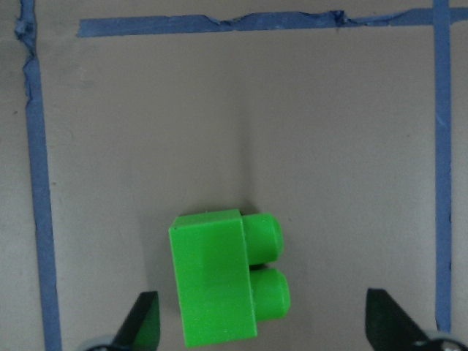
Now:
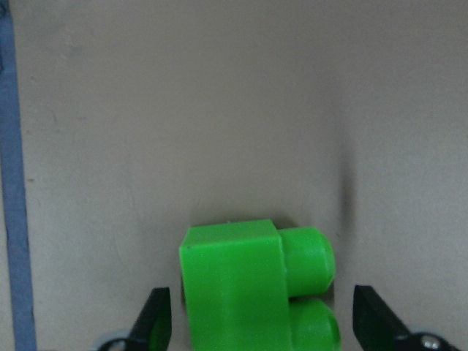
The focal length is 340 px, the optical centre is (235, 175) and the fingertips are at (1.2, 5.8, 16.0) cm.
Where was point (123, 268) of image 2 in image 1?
[126, 249]
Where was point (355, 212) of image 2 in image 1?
[302, 201]
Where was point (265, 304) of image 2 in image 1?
[231, 269]
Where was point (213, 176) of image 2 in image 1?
[194, 177]
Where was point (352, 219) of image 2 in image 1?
[300, 207]
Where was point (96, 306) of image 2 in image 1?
[106, 280]
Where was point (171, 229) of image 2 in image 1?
[163, 218]
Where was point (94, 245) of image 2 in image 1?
[104, 232]
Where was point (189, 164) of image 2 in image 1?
[175, 168]
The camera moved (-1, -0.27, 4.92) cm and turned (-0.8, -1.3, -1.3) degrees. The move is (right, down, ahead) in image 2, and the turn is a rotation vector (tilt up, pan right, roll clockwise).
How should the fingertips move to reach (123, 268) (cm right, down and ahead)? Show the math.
In image 1: (126, 249)
Lens distortion: small
With the camera's turn undone = (126, 249) rotated by (0.8, 1.3, 1.3) degrees = (133, 241)
Shift in y = 241 - 268 = -27 px
Pixels from centre = 241 - 175 = 66 px
Depth = (focal length * move down - pixels from centre * move ahead) / shift = (340 * (-0.27) - 66 * 4.92) / (-27) = (-91.8 - 324.72) / (-27) = -416.52 / (-27) = 15.4 cm
Right of the camera = (x - centre x) * depth / focal length = (123 - 235) * 15.4 / 340 = -5.1 cm
Down from the camera = (y - centre y) * depth / focal length = (268 - 175) * 15.4 / 340 = 4.2 cm
From the fingertips = (right, down, depth) - fingertips = (-5.1, 4.2, 15.4) - (1.2, 5.8, 16.0) = (-6.3, -1.6, -0.6) cm
Would closing now pinch that exact spot? no
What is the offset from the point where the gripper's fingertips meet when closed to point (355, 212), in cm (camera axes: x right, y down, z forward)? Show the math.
In image 1: (302, 201)
Lens distortion: small
With the camera's turn undone = (302, 201) rotated by (0.8, 1.3, 1.3) degrees = (309, 198)
Shift in x = 309 - 355 = -46 px
Pixels from centre = 309 - 235 = 74 px
Depth = (focal length * move right - pixels from centre * move ahead) / shift = (340 * (-1) - 74 * 4.92) / (-46) = (-340 - 364.08) / (-46) = -704.08 / (-46) = 15.3 cm
Right of the camera = (x - centre x) * depth / focal length = (355 - 235) * 15.3 / 340 = 5.4 cm
Down from the camera = (y - centre y) * depth / focal length = (212 - 175) * 15.3 / 340 = 1.7 cm
From the fingertips = (right, down, depth) - fingertips = (5.4, 1.7, 15.3) - (1.2, 5.8, 16.0) = (4.2, -4.1, -0.7) cm
Would closing now pinch that exact spot? no
